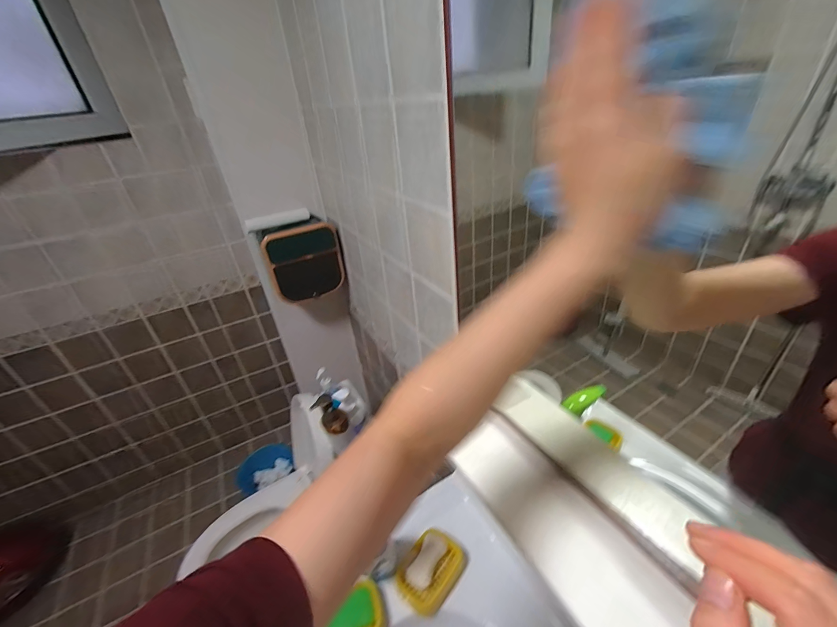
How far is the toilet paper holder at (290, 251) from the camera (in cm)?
112.0
